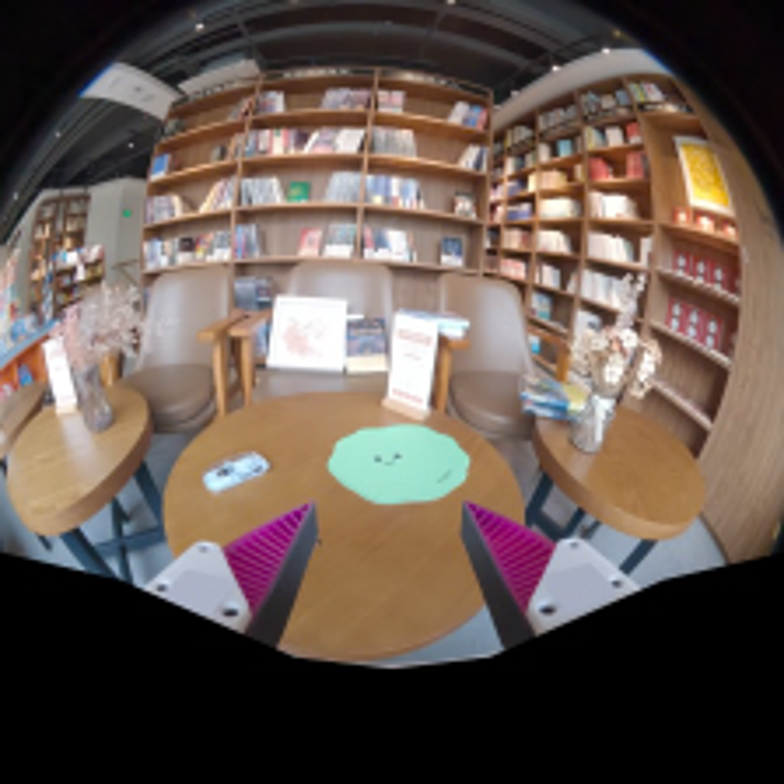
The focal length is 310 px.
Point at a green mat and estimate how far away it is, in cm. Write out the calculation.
Position in the image: (397, 463)
Opposite edges: (327, 463), (467, 463)
Size in pixels = 467 − 327 = 140 px
Actual size ≈ 25.1 cm
Distance from the camera = focal length × actual size ÷ size in pixels = 310 × 25.1 ÷ 140 = 55.6 cm
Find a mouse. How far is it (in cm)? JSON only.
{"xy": [236, 470], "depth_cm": 43.0}
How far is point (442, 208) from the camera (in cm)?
207.6
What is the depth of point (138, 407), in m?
0.559
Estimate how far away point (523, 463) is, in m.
1.460
